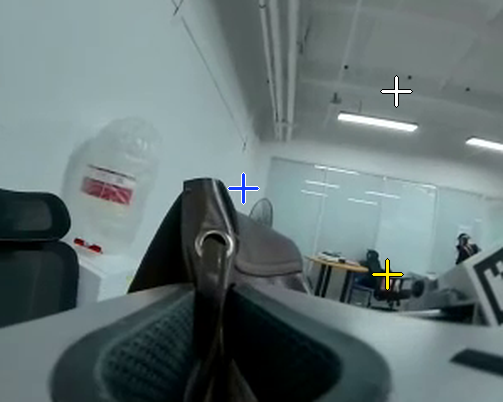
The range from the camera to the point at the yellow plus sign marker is 4.00 m.
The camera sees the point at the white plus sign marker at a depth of 3.69 m.
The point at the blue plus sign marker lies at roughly 3.88 m from the camera.
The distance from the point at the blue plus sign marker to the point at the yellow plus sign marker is 2.73 m.
